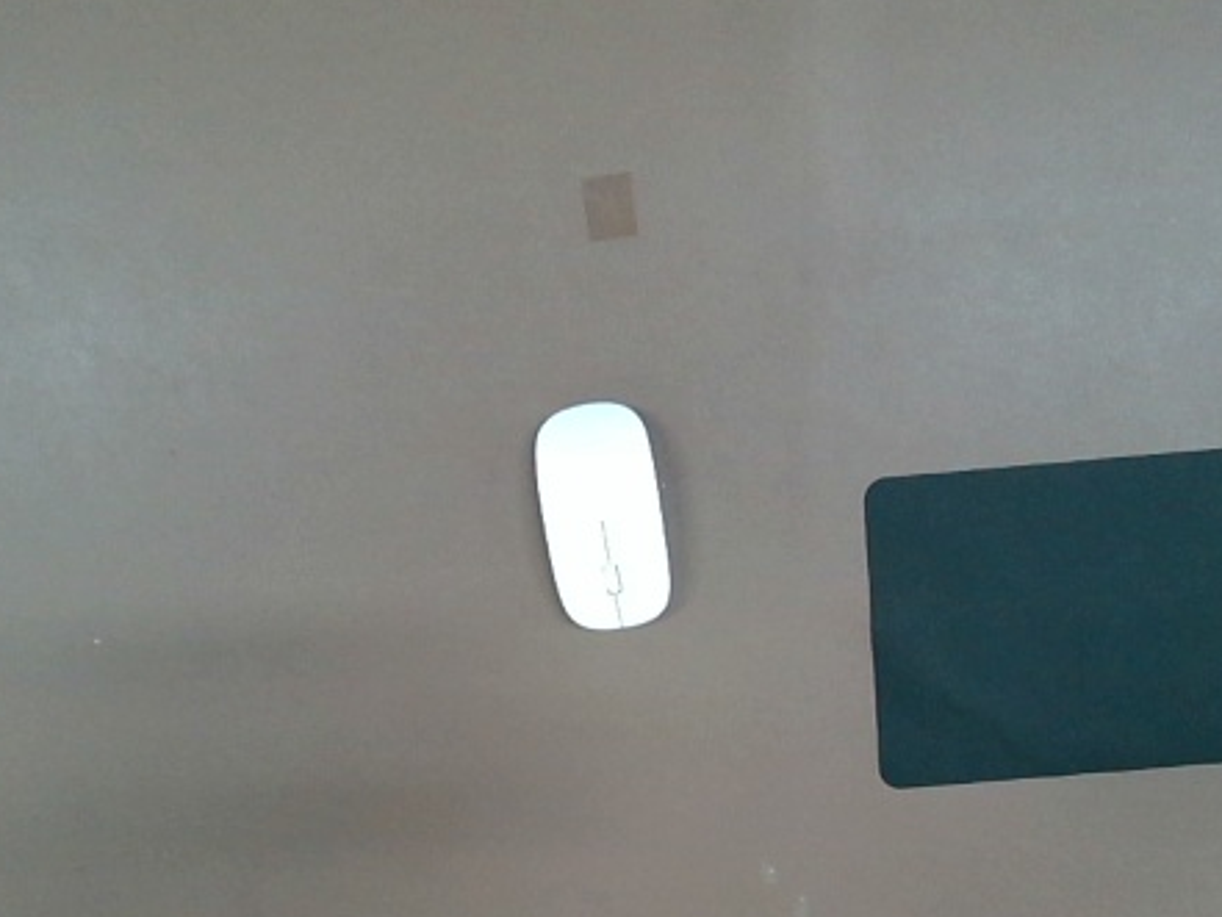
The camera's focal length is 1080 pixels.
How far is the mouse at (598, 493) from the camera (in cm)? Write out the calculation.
True size ≈ 11.3 cm
Edge pixels: (585, 402), (619, 627)
Apparent size = √((619 − 585)² + (627 − 402)²) = 228 px
Depth = focal length × true size / apparent size = 1080 × 11.3 / 228 = 53.5 cm
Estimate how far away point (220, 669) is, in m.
0.56
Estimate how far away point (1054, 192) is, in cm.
50.9
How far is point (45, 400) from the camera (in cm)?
53.8
